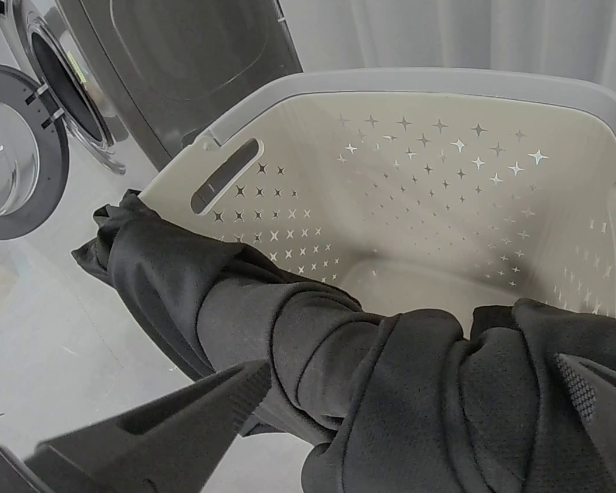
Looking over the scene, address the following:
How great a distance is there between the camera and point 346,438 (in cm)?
10.2

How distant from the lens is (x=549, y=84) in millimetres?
168

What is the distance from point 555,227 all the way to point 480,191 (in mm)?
95

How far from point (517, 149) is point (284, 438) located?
509 millimetres

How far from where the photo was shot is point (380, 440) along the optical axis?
0.09m

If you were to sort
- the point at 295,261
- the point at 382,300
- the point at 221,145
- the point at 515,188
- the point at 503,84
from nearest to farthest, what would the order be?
the point at 503,84
the point at 515,188
the point at 221,145
the point at 295,261
the point at 382,300

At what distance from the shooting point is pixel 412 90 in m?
0.26

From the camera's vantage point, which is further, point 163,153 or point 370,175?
point 163,153

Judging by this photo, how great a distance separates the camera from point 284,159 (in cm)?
38.8

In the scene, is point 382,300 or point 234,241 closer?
point 234,241

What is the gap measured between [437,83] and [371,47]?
15.09 inches

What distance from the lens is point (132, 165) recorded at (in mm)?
583

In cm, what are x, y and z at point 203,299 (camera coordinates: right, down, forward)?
(-6.6, 3.3, 19.5)

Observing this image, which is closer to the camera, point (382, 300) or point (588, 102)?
point (588, 102)

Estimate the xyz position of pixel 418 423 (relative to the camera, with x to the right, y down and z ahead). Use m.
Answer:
(0.033, 0.061, 0.091)

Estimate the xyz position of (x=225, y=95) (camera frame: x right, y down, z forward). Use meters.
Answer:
(-0.170, -0.278, 0.548)

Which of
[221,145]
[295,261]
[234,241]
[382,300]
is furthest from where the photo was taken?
[382,300]

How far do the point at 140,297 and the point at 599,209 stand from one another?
13.75 inches

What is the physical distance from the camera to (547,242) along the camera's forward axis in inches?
10.75

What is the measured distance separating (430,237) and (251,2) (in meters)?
0.57

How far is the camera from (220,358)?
7.25 inches

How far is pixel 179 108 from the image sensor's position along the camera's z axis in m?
0.49

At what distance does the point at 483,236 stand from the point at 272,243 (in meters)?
0.28
